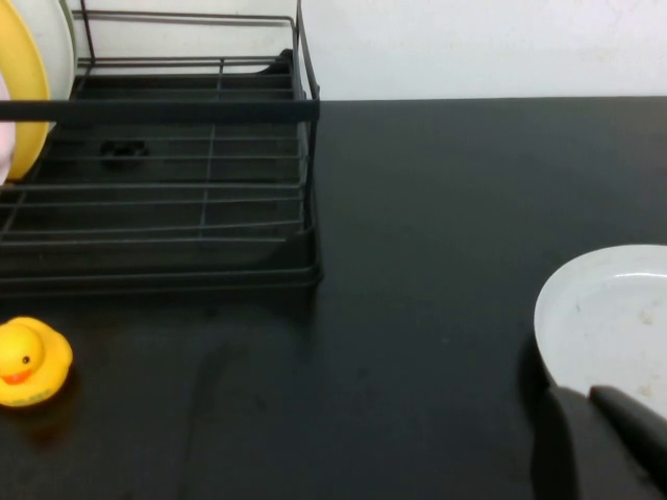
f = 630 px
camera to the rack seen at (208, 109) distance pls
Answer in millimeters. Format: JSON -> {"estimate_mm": 363}
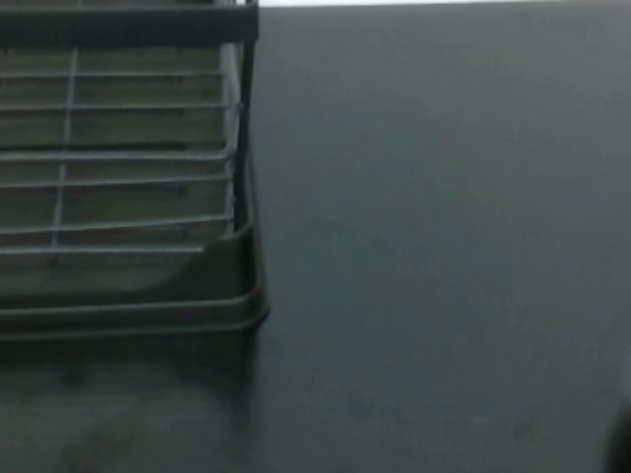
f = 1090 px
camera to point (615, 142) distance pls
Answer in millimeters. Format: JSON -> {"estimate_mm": 572}
